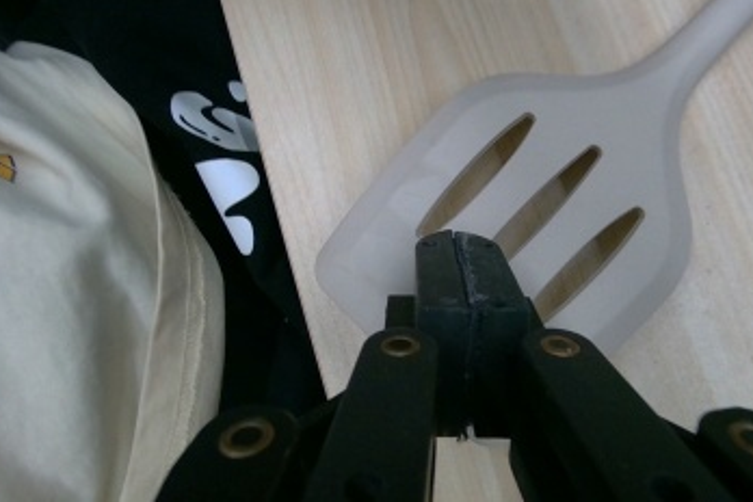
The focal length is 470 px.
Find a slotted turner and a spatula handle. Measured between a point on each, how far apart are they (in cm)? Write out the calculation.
Slotted turner: pixel (539, 165), depth ≈ 14.5 cm
Spatula handle: pixel (689, 53), depth ≈ 14.7 cm
Difference in the image plane ≈ 6.0 cm
Depth difference = 14.7 − 14.5 = 0.2 cm
Straight-line distance = √(difference in the image plane² + depth difference²) = √(6.0² + 0.2²) = 6.0 cm
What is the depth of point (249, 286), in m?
0.178
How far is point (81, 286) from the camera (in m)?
0.151
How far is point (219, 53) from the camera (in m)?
0.198
